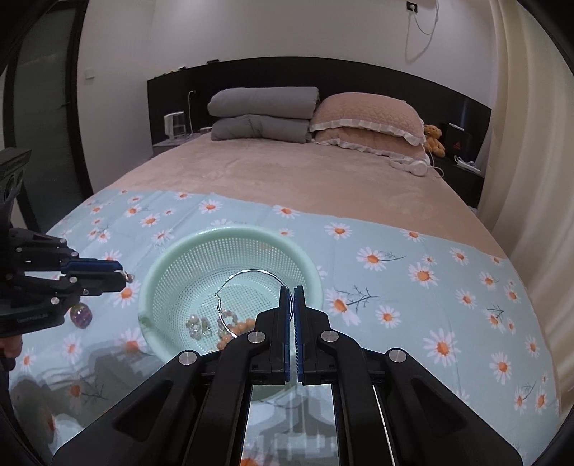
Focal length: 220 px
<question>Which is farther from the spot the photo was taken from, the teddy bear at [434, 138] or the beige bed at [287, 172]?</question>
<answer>The teddy bear is further away.</answer>
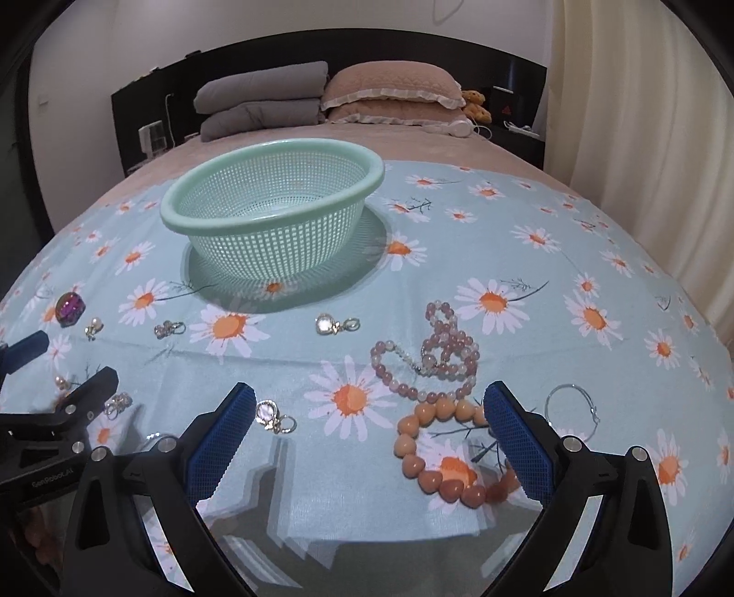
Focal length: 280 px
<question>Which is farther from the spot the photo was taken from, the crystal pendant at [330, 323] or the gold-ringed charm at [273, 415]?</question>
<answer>The crystal pendant is further away.</answer>
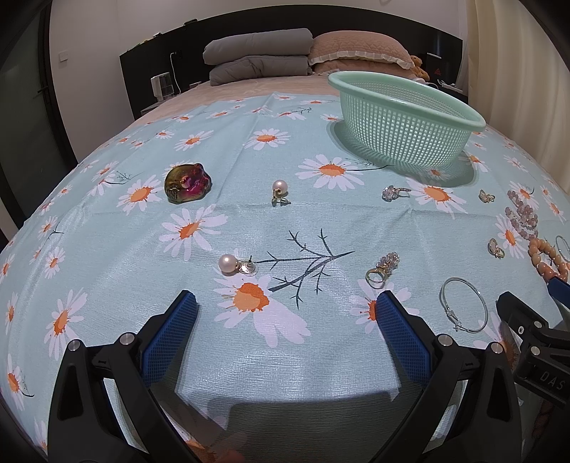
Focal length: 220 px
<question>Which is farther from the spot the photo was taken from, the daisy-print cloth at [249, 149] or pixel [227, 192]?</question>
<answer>The daisy-print cloth at [249, 149] is further away.</answer>
